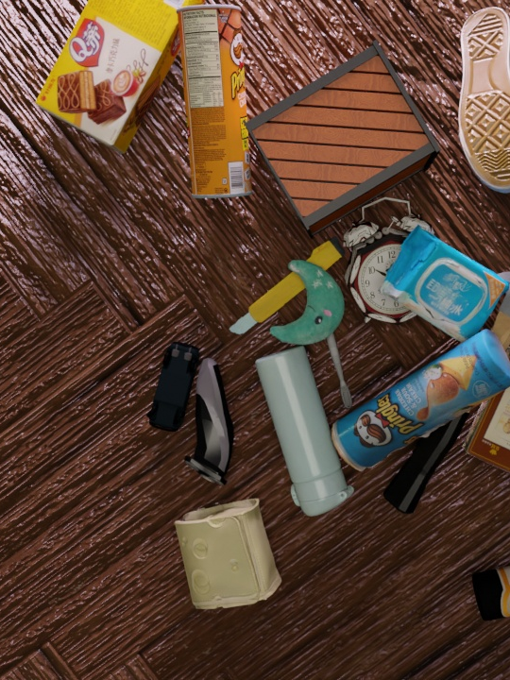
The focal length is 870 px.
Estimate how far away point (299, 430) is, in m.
1.04
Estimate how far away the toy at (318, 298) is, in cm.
107.1
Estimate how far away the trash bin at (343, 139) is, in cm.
102.4
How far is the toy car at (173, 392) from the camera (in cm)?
109.1
